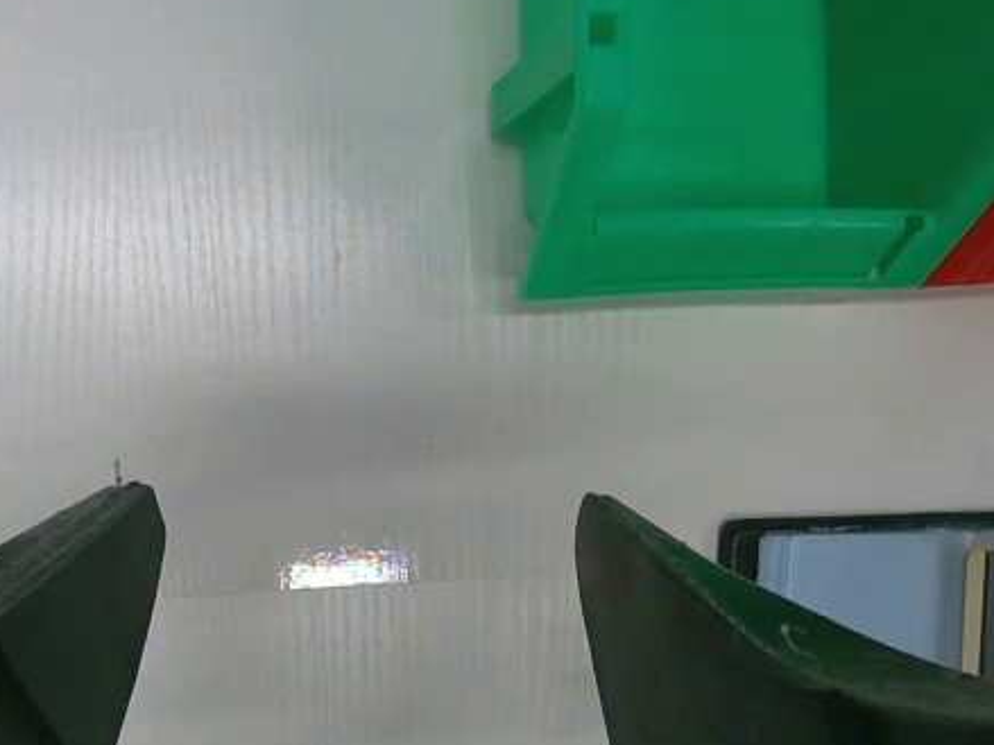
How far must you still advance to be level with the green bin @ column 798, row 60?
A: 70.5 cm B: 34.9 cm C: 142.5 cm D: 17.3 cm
D
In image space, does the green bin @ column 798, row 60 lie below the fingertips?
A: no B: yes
A
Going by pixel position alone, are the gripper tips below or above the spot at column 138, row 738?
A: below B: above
B
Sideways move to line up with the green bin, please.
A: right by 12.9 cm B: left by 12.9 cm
A
